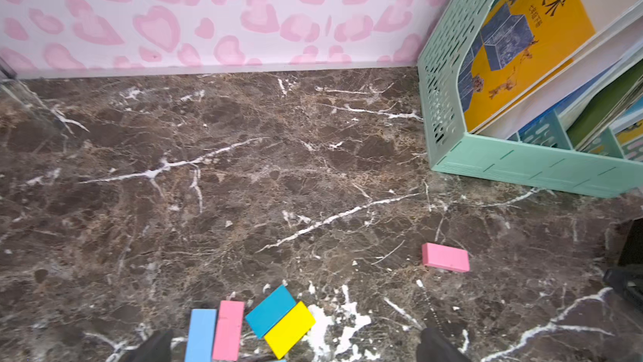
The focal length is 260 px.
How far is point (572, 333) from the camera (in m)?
0.36
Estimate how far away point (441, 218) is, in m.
0.41
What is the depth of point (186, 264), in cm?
35.0
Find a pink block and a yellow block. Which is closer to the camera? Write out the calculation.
Pink block: pixel (442, 257), depth ≈ 37.2 cm
Yellow block: pixel (286, 334), depth ≈ 31.4 cm
Depths: 31.4 < 37.2
Answer: yellow block
